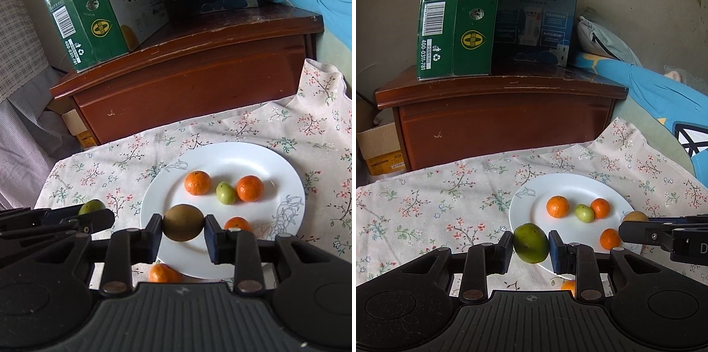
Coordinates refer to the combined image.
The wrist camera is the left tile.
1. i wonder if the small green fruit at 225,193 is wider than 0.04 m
no
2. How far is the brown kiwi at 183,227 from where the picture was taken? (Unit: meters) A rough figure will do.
Approximately 0.14 m.
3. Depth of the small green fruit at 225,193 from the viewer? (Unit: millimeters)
Maybe 267 mm.
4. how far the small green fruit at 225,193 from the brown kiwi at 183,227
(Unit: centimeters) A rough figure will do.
Straight line: 14 cm.
